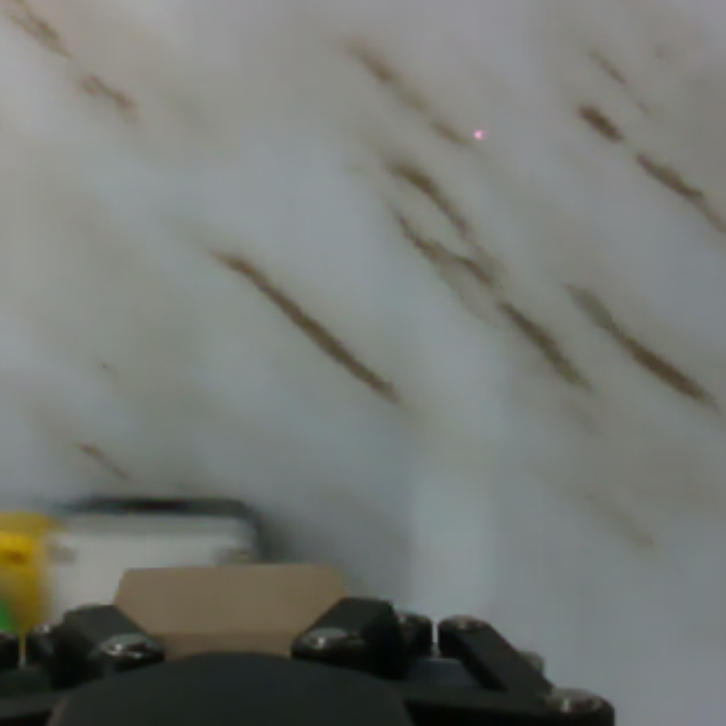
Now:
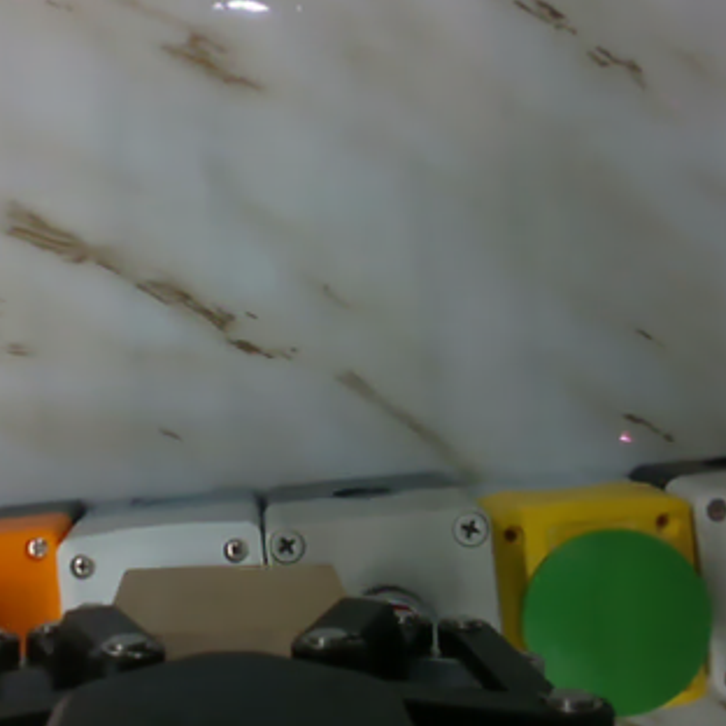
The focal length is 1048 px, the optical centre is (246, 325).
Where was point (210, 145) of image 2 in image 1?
out of view
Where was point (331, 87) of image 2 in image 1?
out of view
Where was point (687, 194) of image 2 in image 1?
[164, 234]
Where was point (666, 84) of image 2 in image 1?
[157, 122]
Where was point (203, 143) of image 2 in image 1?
out of view
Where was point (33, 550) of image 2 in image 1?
out of view
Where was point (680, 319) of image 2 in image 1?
[142, 357]
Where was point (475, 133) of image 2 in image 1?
out of view
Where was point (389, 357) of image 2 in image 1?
out of view
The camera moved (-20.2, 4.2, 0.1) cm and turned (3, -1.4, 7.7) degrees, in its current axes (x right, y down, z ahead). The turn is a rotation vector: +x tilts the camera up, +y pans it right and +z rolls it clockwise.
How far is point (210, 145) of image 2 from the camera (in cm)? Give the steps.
In image 1: out of view, so can't triangulate
Estimated depth ≈ 42.3 cm
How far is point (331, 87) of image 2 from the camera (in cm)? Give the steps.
In image 1: out of view, so can't triangulate
Estimated depth ≈ 42.3 cm
